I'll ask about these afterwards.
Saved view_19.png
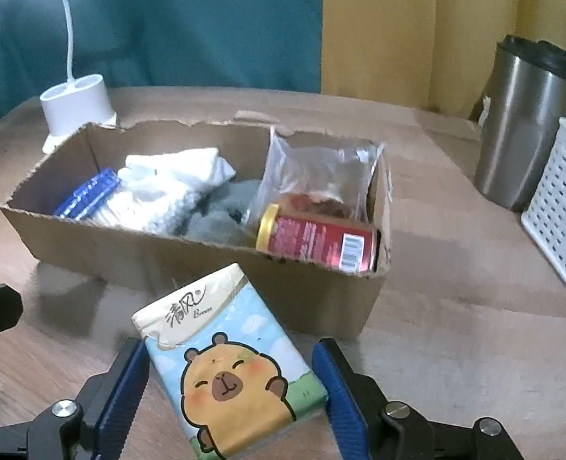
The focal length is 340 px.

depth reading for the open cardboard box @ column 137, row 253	16.9 centimeters
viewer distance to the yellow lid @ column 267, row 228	17.3 centimeters
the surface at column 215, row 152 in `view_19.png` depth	24.0 centimeters
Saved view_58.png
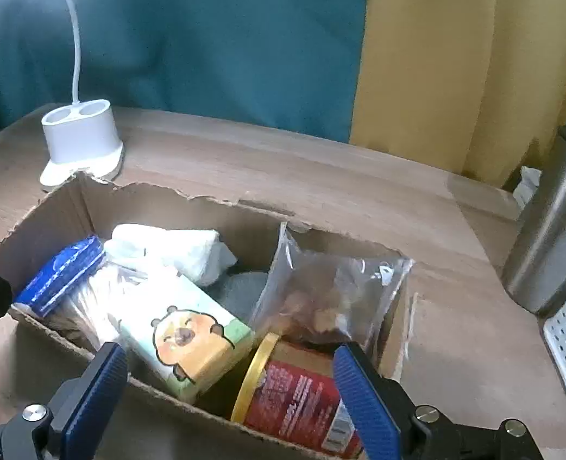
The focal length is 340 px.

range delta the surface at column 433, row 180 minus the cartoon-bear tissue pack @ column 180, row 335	25.3 centimeters
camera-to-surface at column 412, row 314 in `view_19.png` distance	20.6 centimeters
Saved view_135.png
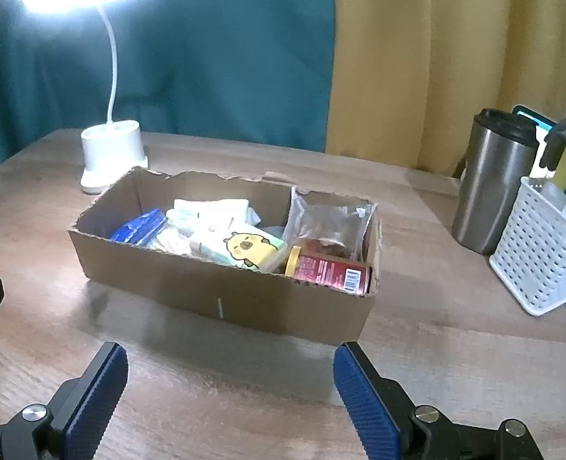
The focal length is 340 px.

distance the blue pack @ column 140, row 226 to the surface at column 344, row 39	39.1 centimeters
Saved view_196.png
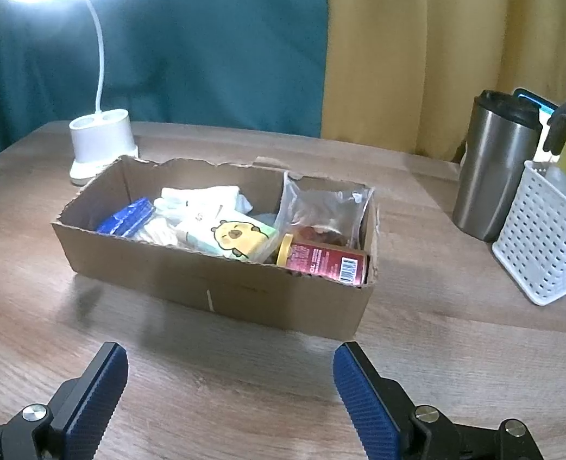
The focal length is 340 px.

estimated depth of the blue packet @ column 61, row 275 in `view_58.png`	18.2 centimeters
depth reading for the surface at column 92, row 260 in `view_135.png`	25.7 centimeters
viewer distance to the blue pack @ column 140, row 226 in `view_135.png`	28.8 centimeters
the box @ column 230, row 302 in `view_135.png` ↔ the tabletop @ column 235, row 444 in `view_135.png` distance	10.5 centimeters
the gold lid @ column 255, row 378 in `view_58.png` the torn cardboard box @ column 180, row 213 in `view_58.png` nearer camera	the gold lid
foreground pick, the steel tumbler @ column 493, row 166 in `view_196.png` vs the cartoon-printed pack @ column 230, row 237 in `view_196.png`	the cartoon-printed pack
